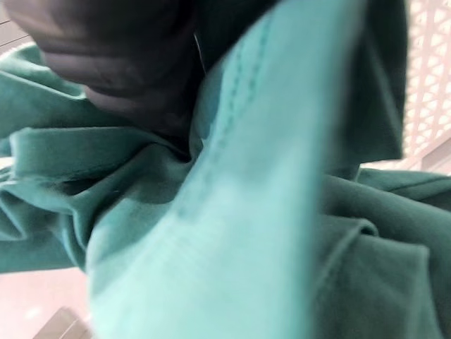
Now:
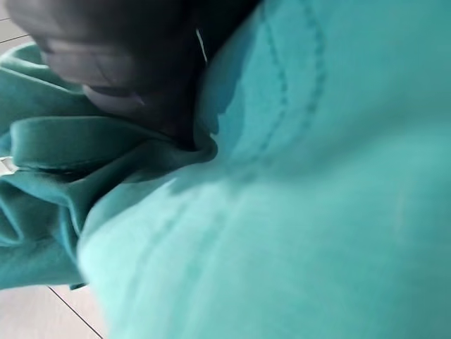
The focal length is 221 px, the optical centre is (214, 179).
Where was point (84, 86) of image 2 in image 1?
on the gripper
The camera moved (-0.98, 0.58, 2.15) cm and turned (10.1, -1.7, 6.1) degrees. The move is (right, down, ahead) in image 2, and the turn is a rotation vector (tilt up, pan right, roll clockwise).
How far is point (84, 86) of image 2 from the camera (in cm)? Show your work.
Match in image 1: it moves with the camera, so can't triangulate
Estimated depth ≈ 6.9 cm
